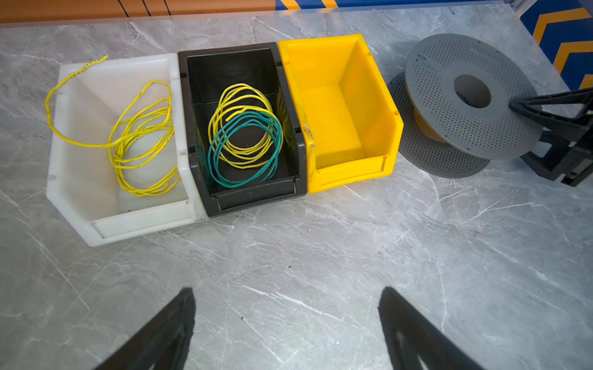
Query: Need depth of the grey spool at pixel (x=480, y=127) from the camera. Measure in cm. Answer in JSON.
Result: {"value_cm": 27.1}
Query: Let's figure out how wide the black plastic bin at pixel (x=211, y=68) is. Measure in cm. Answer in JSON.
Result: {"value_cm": 11.9}
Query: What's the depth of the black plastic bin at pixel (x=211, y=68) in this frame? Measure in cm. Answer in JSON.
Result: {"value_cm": 26.4}
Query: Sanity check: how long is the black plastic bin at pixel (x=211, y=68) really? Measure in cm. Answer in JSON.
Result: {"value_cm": 18.4}
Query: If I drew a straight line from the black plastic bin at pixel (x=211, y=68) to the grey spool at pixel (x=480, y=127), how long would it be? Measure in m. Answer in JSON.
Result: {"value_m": 0.357}
